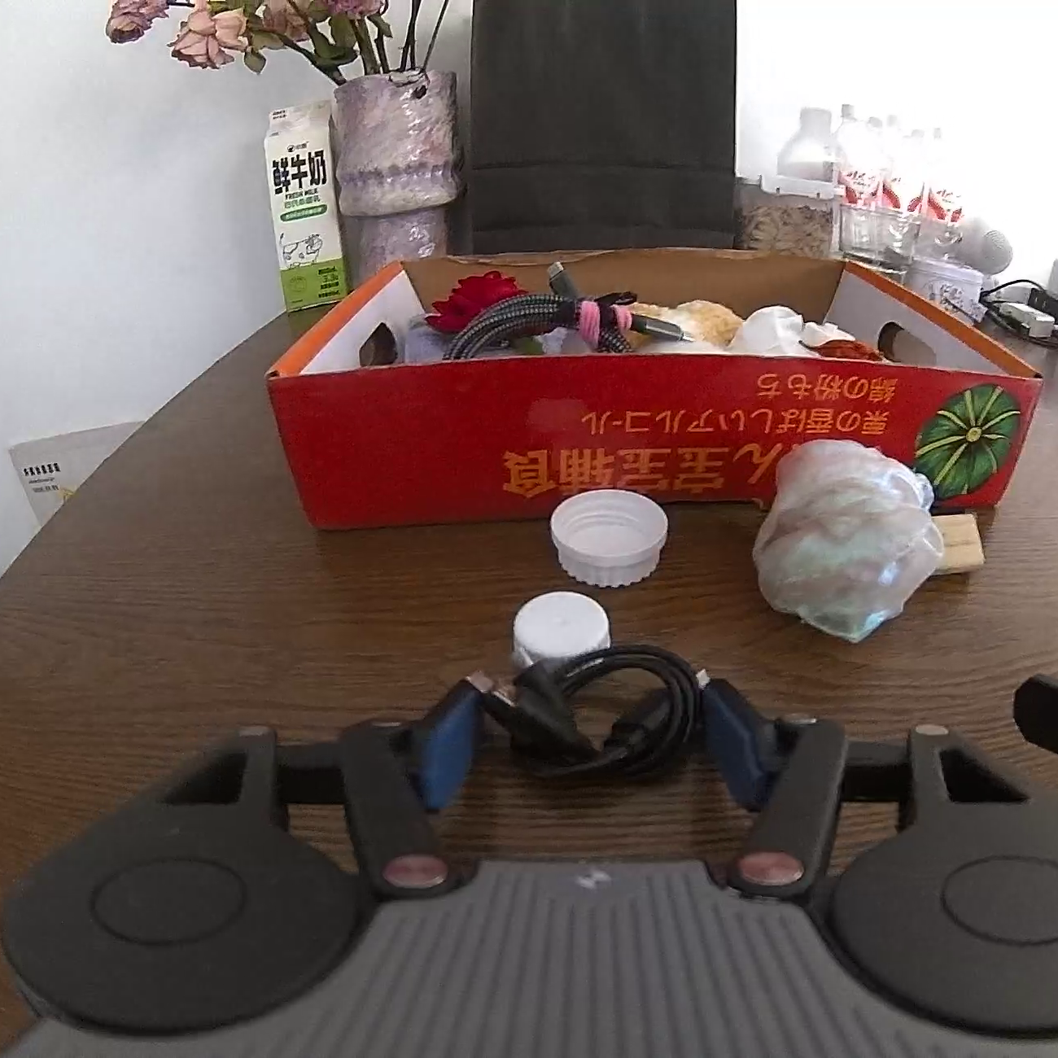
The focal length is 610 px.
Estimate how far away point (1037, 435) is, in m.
0.332
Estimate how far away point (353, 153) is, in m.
0.471
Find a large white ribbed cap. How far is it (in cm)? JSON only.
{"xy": [608, 539], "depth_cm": 21.2}
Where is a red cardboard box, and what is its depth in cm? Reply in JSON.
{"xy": [407, 444], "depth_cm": 21.8}
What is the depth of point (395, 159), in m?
0.475
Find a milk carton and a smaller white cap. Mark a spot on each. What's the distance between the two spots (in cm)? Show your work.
Milk carton: pixel (305, 208), depth ~ 51.7 cm
Smaller white cap: pixel (561, 625), depth ~ 18.7 cm
Offset in the image plane ~ 48.1 cm
Depth offset = 51.7 - 18.7 = 33.0 cm
Straight-line distance = sqrt(offset in the image plane**2 + depth offset**2) = sqrt(48.1**2 + 33.0**2) = 58.3 cm
